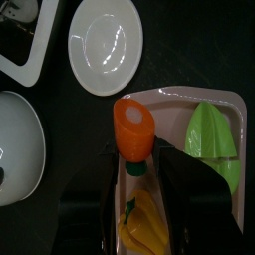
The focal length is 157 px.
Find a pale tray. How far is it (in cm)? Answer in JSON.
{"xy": [231, 98], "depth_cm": 17.3}
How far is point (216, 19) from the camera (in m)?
0.184
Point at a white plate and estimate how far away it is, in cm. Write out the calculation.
Pixel: (105, 45)
Edges: (68, 48), (141, 48)
Apparent size = 141 - 68 = 73 px
True size: about 9.6 cm
Depth = focal length * true size / apparent size = 157 * 9.6 / 73 = 20.6 cm
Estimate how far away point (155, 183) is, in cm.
19.5
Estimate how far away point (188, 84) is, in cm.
19.1
